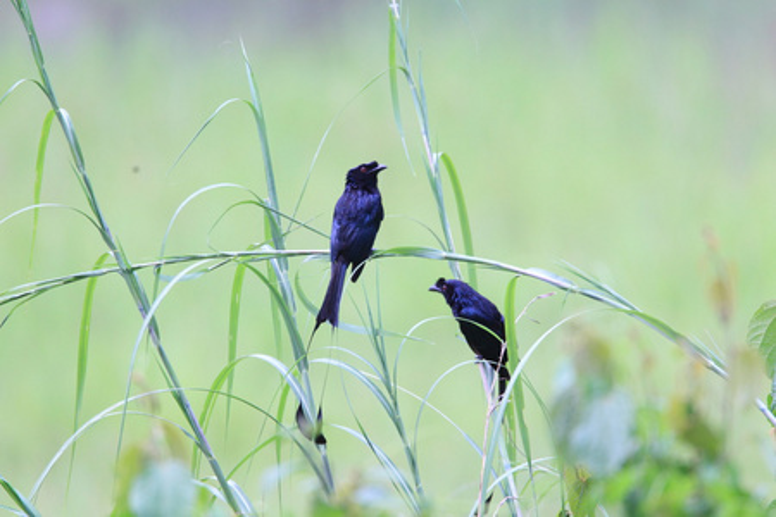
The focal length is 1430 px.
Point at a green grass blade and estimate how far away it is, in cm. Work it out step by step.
Position in the image: (85, 338)
Endpoints: (75, 428), (102, 254)
Apparent size = √((102 − 75)² + (428 − 254)²) = 176 px
Physical size ≈ 25.6 cm
Distance = focal length × physical size / apparent size = 1430 × 25.6 / 176 = 208.0 cm
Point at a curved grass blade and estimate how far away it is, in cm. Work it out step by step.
Position in the image: (40, 176)
Endpoints: (30, 266), (49, 111)
Apparent size = √((49 − 30)² + (266 − 111)²) = 156 px
Physical size ≈ 23.4 cm
Distance = focal length × physical size / apparent size = 1430 × 23.4 / 156 = 214.5 cm
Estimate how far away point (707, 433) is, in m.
1.342
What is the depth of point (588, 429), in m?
1.350
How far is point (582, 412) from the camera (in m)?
1.364
